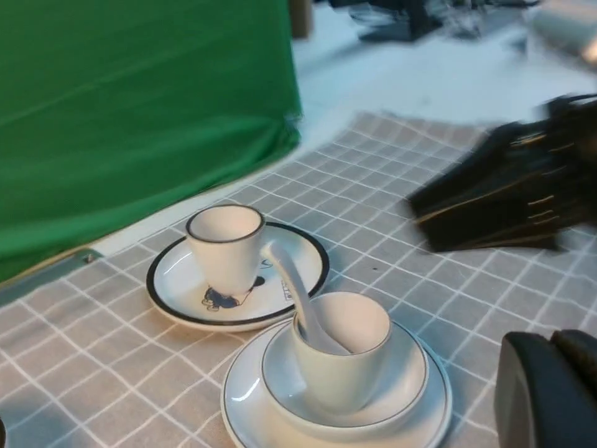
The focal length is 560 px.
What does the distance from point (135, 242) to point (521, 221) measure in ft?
1.679

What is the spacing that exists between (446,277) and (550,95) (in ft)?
2.165

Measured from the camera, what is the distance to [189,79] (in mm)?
744

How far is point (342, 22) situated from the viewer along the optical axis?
5.766 ft

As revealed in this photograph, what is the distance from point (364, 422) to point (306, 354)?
0.277 feet

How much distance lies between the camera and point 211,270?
554mm

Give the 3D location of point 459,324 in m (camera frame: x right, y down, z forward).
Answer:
(0.154, 0.097, 0.533)

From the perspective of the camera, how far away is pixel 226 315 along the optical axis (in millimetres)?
554

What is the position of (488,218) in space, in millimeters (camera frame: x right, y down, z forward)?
(103, -3, 300)

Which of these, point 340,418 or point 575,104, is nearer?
point 575,104

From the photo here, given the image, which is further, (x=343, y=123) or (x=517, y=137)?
(x=343, y=123)

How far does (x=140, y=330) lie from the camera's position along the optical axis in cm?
55.1

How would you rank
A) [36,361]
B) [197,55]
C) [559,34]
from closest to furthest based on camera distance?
[559,34] < [36,361] < [197,55]

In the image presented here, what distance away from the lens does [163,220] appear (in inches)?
29.07

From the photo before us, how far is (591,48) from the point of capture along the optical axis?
0.845 ft

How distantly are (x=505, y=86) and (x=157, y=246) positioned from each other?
2.684ft

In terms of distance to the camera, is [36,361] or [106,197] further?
[106,197]

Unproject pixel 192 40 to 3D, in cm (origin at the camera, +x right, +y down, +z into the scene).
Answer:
(-13.4, -23.3, 72.5)

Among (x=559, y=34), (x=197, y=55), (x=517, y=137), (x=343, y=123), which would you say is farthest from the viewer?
(x=343, y=123)

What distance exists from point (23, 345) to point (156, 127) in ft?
1.025

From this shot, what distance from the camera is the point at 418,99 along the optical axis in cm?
109.7

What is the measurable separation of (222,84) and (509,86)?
650mm

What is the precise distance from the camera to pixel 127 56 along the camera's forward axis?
66.9 centimetres
